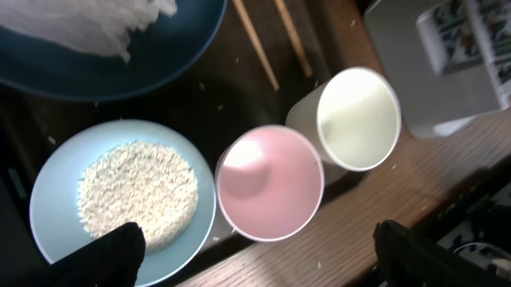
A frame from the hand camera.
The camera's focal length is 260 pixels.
Please report the distance between the fingertips and the rice. Tell me briefly.
=> Estimated at 153 millimeters.
how far forward along the gripper's axis is the pale pinkish cup relative to the finger tips
Tell me briefly.
=> The pale pinkish cup: 94 millimeters.
For the next grasp on the pale pinkish cup, shift left or shift right? Answer in a sentence.
=> For the pale pinkish cup, it's right.
